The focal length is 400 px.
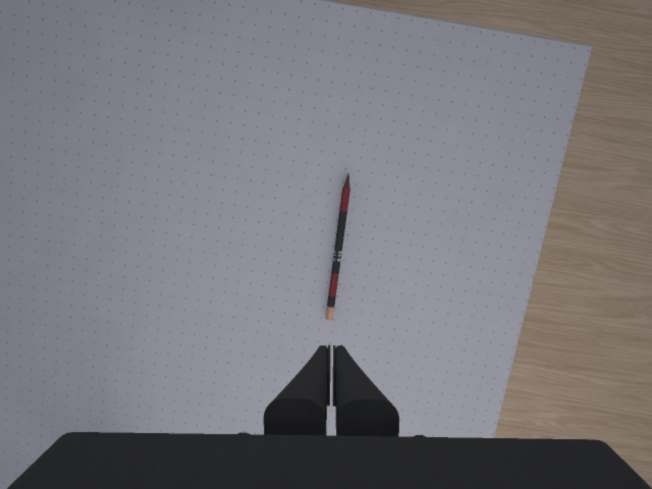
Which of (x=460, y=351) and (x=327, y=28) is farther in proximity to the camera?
(x=460, y=351)

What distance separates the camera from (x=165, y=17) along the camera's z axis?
337 mm

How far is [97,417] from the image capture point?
39.9cm

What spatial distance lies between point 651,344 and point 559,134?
49.48 inches

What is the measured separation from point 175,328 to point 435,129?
0.306 metres

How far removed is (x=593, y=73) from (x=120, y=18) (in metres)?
1.220

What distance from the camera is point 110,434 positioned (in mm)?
74

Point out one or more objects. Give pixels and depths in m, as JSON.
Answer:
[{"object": "pencil", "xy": [338, 250], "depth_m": 0.364}]

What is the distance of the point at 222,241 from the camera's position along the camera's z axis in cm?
36.9

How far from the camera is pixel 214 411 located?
398mm

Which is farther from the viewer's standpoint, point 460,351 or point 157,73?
point 460,351

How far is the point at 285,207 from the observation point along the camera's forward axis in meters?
0.364

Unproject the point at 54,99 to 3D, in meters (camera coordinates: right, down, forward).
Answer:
(-0.238, -0.127, 0.348)

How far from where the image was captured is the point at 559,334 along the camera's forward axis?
1225 millimetres

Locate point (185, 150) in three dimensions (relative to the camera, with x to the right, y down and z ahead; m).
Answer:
(-0.125, -0.084, 0.355)

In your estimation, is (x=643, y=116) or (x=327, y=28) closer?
(x=327, y=28)

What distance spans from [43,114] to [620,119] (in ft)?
4.415

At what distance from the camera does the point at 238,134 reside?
13.91 inches
